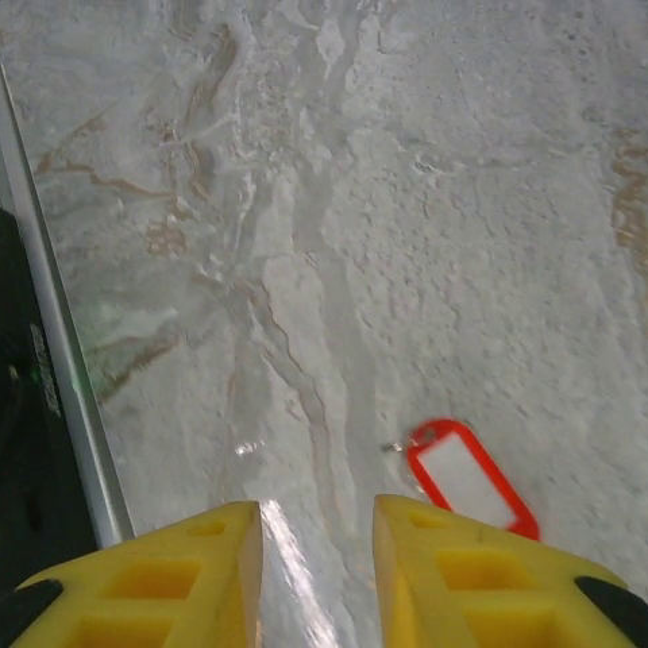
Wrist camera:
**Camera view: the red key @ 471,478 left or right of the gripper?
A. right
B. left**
A. right

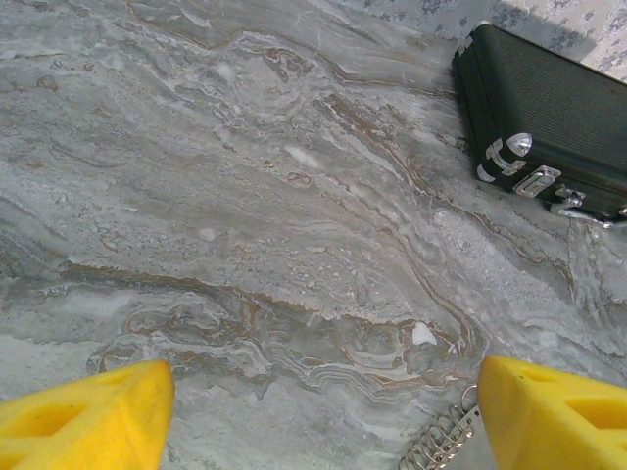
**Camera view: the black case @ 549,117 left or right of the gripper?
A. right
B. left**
A. right

